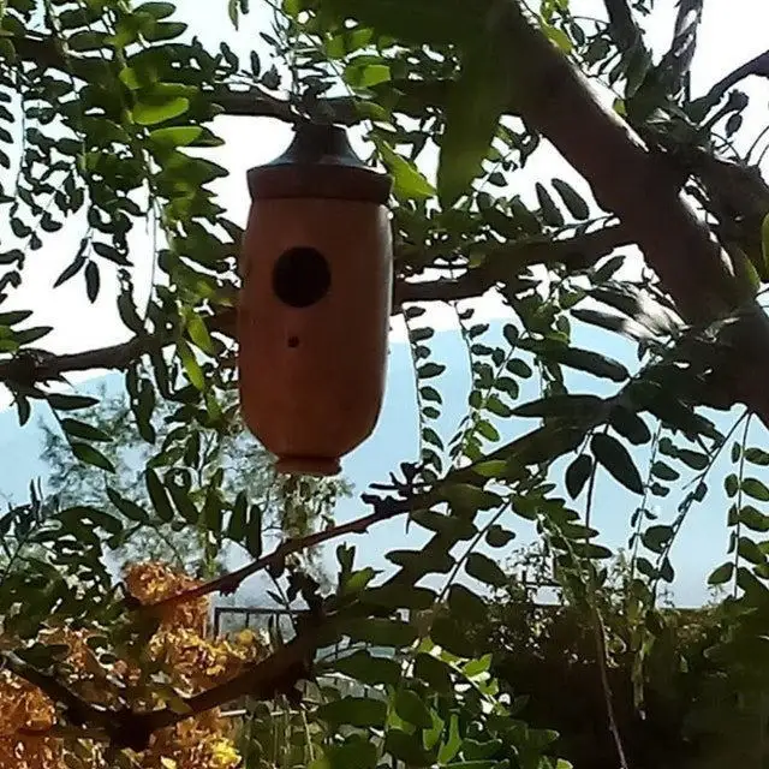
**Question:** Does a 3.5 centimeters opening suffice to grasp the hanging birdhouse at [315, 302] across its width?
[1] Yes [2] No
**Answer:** [2] No

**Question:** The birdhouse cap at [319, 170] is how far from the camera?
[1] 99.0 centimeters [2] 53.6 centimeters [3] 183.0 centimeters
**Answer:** [1] 99.0 centimeters

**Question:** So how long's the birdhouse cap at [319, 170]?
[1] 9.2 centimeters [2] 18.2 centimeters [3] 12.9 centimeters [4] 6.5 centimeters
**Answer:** [4] 6.5 centimeters

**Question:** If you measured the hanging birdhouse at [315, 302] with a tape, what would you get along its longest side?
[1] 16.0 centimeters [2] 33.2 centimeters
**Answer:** [1] 16.0 centimeters

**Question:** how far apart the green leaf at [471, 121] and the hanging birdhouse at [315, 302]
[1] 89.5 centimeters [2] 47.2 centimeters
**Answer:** [2] 47.2 centimeters

